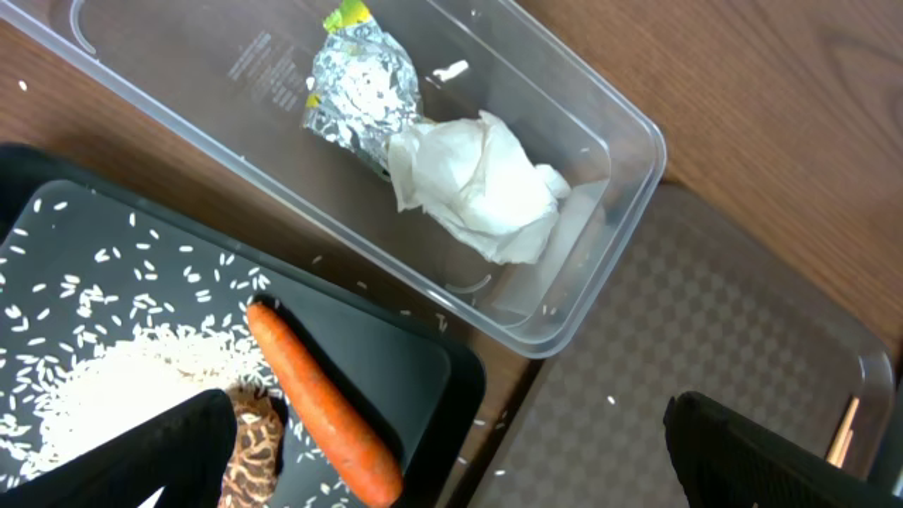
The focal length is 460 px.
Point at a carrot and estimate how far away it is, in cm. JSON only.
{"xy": [361, 459], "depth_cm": 25.2}
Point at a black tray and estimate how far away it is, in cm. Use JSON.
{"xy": [387, 357], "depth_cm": 28.4}
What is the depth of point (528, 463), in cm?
30.7
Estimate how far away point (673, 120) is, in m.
0.349
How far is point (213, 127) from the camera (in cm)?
26.2
